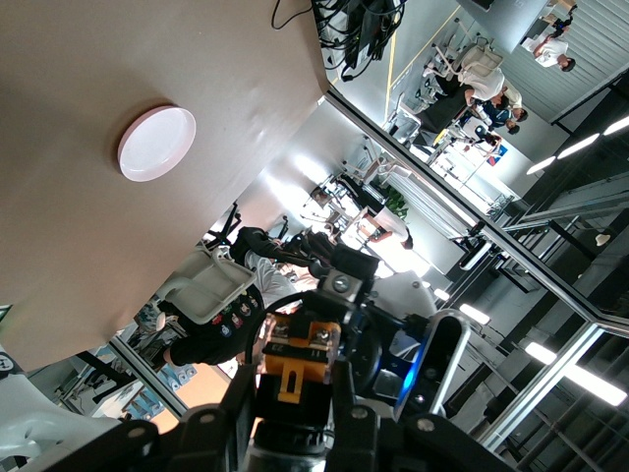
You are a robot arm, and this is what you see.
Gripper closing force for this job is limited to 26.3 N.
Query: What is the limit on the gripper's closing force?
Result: The gripper's closing force is limited to 26.3 N.
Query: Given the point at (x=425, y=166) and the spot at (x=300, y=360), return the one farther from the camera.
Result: The point at (x=425, y=166)
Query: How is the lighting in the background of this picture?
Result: Bright, with some overexposed windows and glare.
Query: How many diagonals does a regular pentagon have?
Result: A regular pentagon has five diagonals.
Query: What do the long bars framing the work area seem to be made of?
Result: They seem to be made of silvery metal, probably aluminium.
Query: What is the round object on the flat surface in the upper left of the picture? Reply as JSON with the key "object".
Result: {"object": "plate"}
